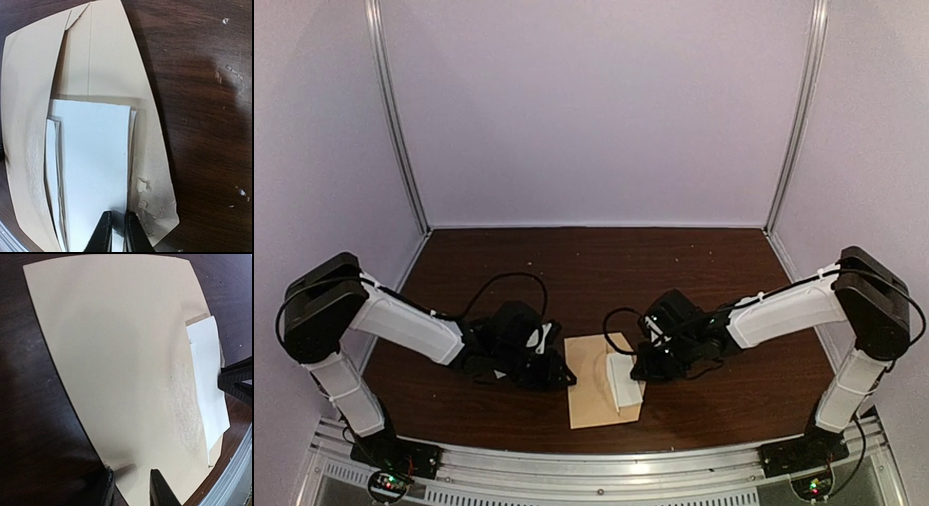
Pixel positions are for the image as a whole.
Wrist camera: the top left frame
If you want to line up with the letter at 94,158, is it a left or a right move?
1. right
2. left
2. left
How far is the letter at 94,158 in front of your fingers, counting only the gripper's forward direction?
1.7 centimeters.
